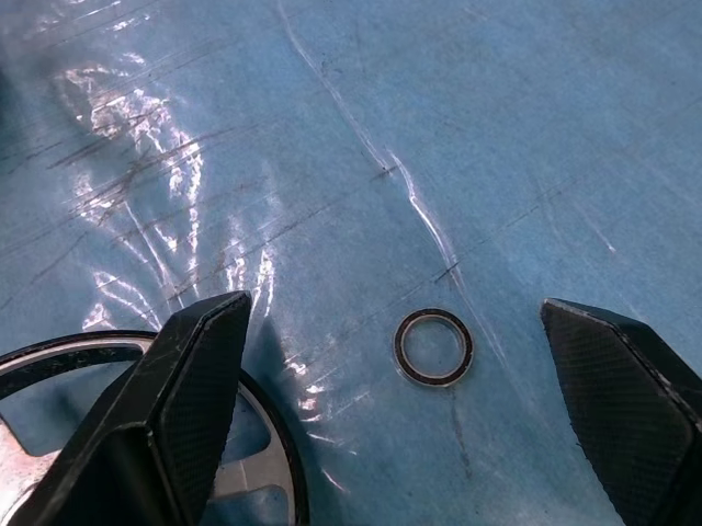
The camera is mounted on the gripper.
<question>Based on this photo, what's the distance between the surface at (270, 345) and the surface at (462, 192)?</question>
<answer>72 millimeters</answer>
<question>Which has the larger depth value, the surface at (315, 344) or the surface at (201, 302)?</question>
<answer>the surface at (315, 344)</answer>
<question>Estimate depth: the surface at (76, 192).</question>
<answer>130 millimeters</answer>
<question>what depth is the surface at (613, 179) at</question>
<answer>133 millimeters</answer>
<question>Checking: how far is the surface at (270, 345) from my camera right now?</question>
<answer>112 millimeters</answer>
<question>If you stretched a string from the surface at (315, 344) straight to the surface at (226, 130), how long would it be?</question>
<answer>76 millimeters</answer>
